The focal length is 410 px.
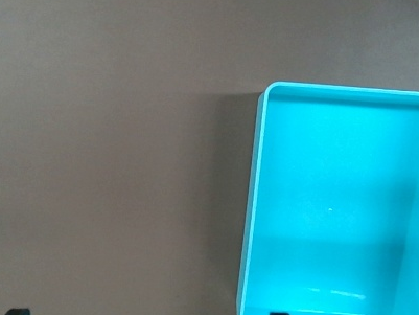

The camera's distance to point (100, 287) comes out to 558 mm.
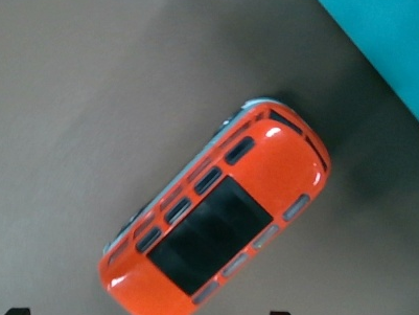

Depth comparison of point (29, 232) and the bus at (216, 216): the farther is point (29, 232).
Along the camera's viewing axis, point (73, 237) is 225 mm out.
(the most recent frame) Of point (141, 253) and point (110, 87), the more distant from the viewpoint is point (110, 87).
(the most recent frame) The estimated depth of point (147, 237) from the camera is 174 mm.
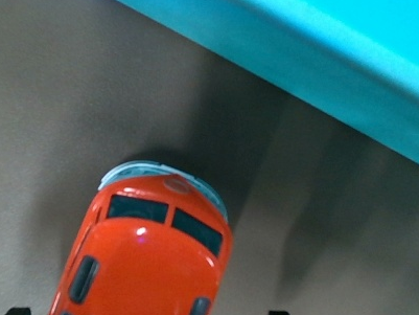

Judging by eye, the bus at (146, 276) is 115 mm from the camera.
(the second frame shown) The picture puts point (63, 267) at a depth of 226 mm.
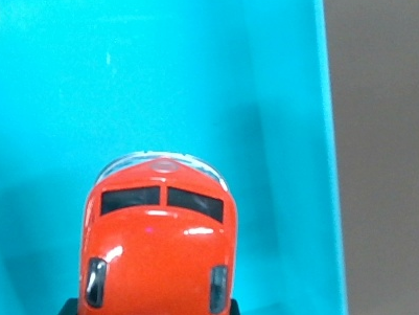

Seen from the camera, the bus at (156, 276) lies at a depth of 113 mm.
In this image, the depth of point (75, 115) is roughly 282 mm.
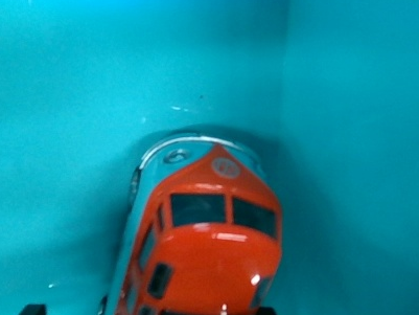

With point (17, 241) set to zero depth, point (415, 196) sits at -53 mm.
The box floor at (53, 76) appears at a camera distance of 147 mm.
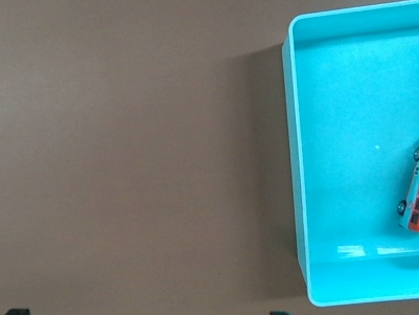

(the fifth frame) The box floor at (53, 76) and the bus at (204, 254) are 86 mm apart.
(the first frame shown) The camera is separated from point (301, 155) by 543 mm.
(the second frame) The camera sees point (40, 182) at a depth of 221 mm.
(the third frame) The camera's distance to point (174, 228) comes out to 118 mm.
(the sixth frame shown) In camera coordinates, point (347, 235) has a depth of 557 mm.
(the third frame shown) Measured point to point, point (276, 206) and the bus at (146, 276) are 73 mm apart.
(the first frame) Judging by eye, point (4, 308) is 557 mm from the camera.
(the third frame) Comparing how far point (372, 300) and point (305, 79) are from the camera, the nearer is point (305, 79).
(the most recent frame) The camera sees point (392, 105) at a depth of 538 mm.
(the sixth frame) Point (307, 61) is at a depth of 533 mm.
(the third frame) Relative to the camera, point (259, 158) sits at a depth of 167 mm.
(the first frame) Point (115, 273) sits 556 mm from the camera.
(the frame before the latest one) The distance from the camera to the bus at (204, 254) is 119 mm.
